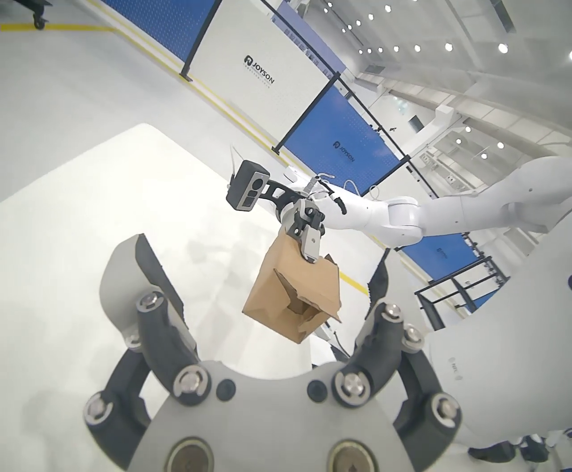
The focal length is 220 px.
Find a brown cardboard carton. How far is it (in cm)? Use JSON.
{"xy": [295, 295], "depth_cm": 22.4}
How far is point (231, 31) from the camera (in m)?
2.177
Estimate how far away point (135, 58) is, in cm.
201.2
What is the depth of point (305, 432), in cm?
5.1
